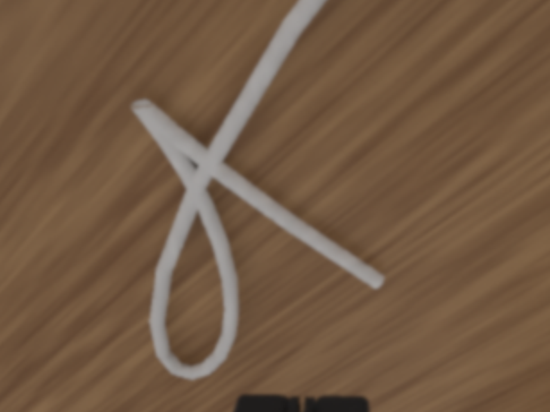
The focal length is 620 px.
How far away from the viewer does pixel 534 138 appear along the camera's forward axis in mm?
146

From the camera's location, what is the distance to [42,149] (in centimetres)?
16.9

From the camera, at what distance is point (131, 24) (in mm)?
144

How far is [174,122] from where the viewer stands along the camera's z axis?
0.16m

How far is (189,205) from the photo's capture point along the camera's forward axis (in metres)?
0.17

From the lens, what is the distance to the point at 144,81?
0.15 m
